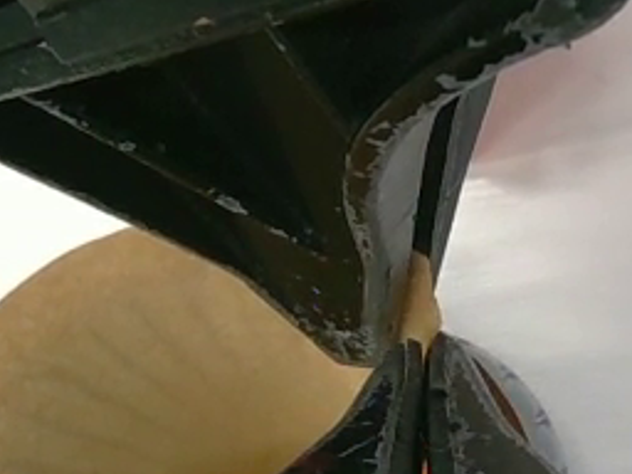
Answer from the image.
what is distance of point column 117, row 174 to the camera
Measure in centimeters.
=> Its depth is about 13.9 centimeters.
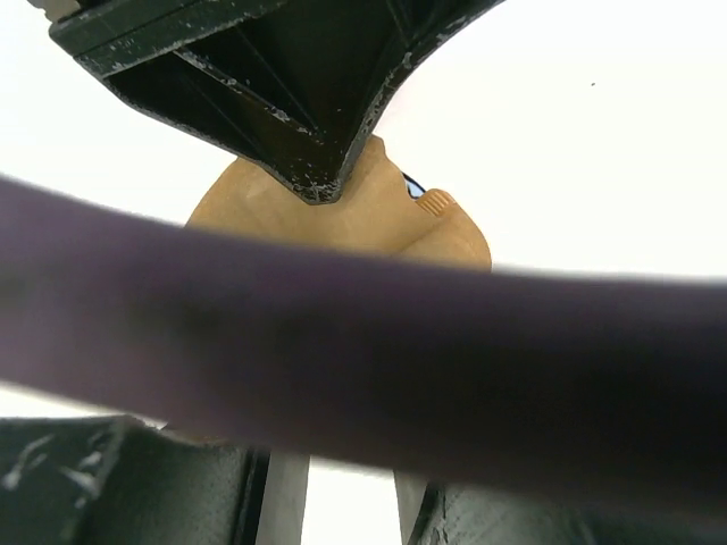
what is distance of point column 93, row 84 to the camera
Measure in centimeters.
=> Its depth is about 30.3 centimeters.
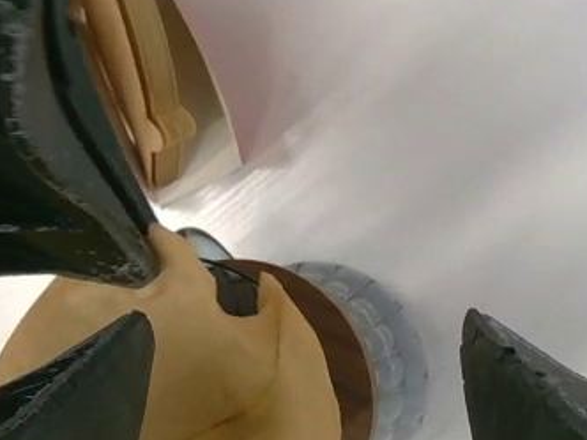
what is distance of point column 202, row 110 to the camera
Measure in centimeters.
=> Its depth is about 34.0 centimeters.
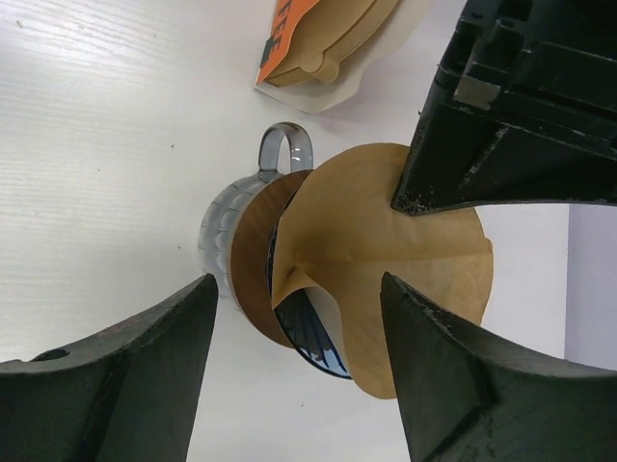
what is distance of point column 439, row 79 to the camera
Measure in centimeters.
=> Its depth is about 10.7 centimeters.
